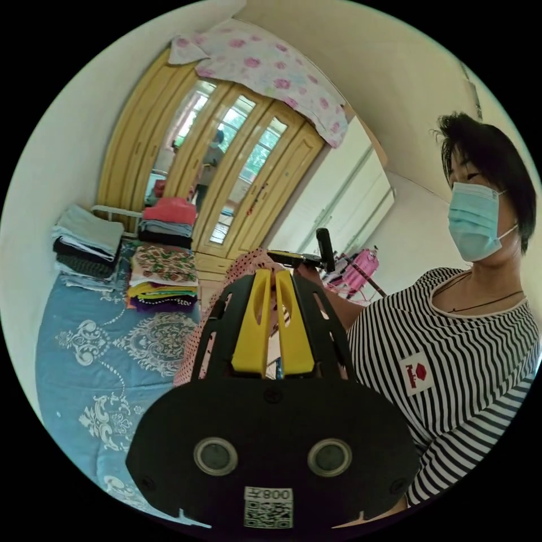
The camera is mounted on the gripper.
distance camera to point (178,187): 121.5 cm.
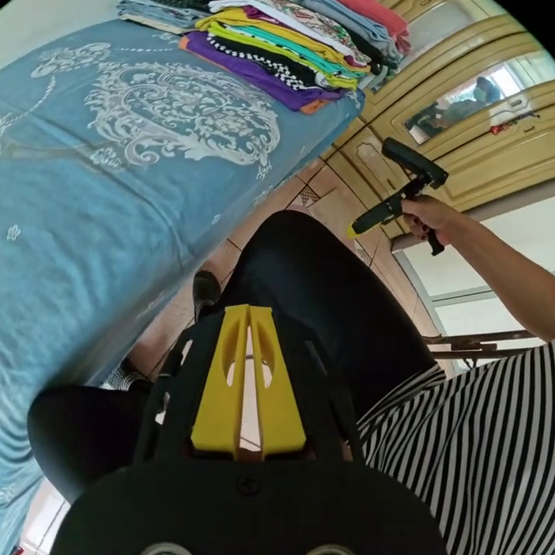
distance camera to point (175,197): 31.9 cm.
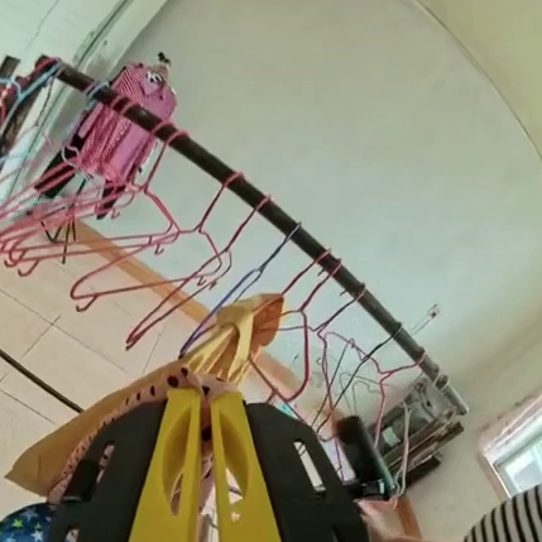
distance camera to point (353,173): 312.5 cm.
